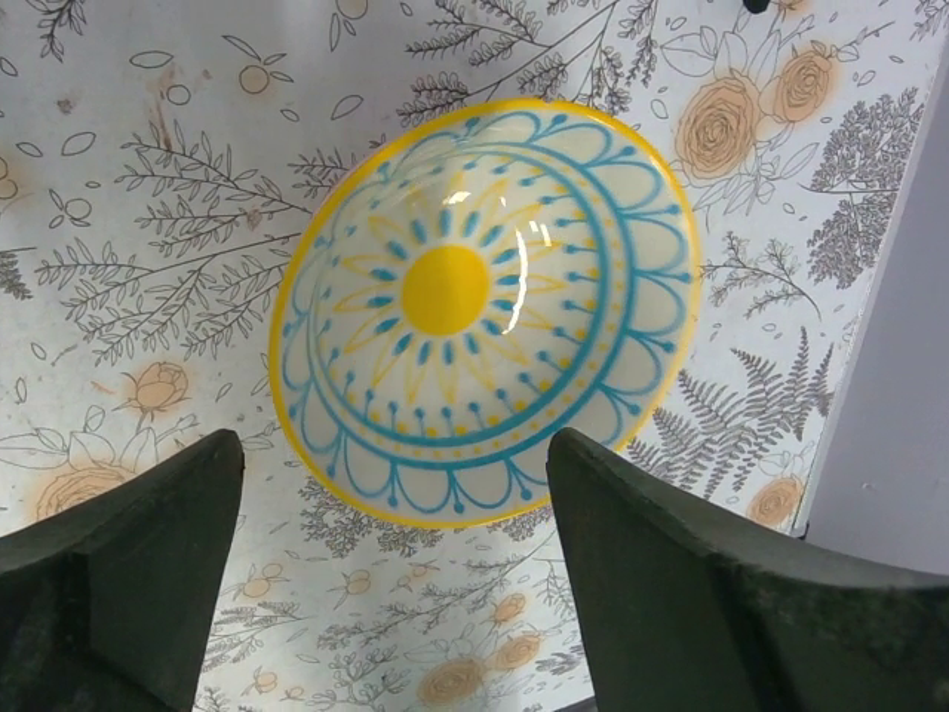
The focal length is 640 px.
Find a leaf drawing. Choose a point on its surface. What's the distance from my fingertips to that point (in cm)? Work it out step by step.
Where the fingertips would meet: at (394, 442), depth ≈ 14.9 cm
Leaf drawing: at (869, 144), depth ≈ 28.0 cm
Ahead = object depth - fingertip depth = 28.0 - 14.9 = 13.1 cm
Right of the fingertips ≈ 20.9 cm
Down from the fingertips ≈ -11.5 cm
Total distance = sqrt(ahead^2 + right^2 + down^2) = sqrt(13.1^2 + 20.9^2 + (-11.5)^2) = 27.2 cm
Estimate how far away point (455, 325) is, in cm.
20.9
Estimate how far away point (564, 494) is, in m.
0.135
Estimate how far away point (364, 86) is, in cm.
20.2
